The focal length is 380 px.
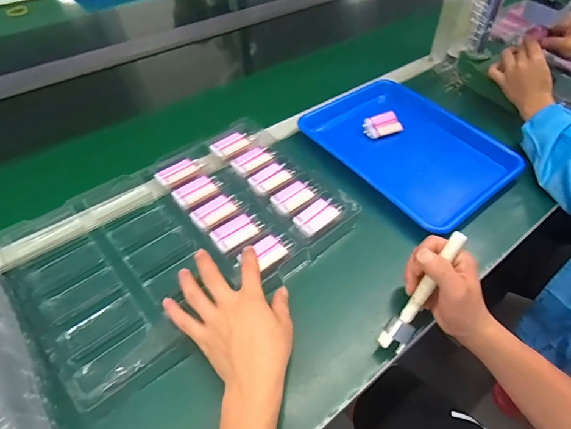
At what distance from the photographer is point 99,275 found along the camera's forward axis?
0.507m

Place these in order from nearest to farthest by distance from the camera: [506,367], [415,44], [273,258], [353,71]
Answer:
[506,367] < [273,258] < [415,44] < [353,71]

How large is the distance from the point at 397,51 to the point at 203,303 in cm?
108.3

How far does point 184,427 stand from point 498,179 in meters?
0.582

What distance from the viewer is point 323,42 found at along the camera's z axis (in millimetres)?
1632

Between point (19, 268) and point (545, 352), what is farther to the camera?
point (545, 352)

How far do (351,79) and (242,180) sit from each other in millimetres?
1102

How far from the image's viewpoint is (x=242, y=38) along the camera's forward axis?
1.713 meters

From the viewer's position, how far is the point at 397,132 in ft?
2.223

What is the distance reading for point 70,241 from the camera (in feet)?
1.777

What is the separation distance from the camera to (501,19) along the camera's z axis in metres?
0.992

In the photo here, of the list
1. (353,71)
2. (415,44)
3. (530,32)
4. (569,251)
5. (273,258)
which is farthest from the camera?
(353,71)

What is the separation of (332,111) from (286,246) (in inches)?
11.83

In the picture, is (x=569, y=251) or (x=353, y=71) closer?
(x=569, y=251)

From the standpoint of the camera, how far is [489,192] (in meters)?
0.595

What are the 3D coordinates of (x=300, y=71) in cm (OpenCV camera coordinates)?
(6.7, -61.2, 161.4)

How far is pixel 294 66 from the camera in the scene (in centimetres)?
160.3

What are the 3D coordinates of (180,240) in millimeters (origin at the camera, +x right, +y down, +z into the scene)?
(-146, 37, 548)

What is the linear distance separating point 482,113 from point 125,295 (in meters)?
0.749

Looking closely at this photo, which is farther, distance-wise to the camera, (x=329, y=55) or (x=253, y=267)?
(x=329, y=55)

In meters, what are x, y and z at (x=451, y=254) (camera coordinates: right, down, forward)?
(0.187, 0.045, 0.409)

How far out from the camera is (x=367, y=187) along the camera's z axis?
0.571m

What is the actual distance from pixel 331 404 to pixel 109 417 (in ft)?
0.755
